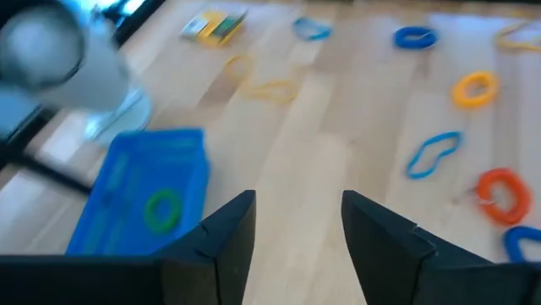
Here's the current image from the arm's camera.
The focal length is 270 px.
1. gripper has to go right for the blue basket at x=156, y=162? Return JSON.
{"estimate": false}
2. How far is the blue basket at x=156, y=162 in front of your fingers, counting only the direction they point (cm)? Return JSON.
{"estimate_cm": 23.0}
